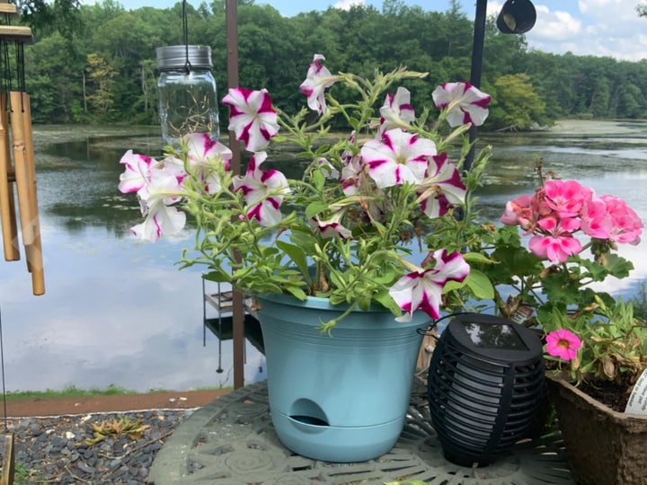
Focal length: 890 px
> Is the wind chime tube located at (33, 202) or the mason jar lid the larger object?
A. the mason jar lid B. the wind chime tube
B.
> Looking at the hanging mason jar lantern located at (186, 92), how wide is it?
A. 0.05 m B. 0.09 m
B.
